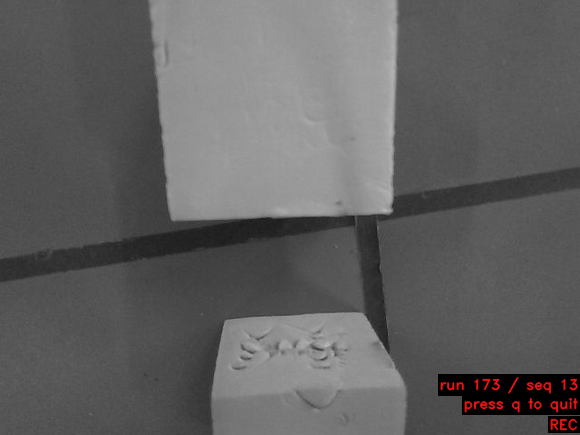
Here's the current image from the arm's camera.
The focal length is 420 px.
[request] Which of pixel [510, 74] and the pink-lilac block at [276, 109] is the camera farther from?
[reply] pixel [510, 74]
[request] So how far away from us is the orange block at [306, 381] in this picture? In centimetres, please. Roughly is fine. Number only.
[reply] 13
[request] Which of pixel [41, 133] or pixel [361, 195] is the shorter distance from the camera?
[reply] pixel [361, 195]
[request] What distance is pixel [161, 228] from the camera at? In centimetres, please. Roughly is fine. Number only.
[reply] 17
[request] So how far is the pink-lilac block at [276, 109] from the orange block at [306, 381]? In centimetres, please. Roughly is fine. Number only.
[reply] 8
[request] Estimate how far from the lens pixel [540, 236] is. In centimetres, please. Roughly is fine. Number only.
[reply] 19
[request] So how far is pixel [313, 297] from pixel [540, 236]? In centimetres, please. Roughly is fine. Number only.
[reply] 11
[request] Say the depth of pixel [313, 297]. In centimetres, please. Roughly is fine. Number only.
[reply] 19
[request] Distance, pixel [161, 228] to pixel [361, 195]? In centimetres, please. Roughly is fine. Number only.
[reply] 9
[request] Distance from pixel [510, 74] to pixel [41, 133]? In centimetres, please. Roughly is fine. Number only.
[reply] 19
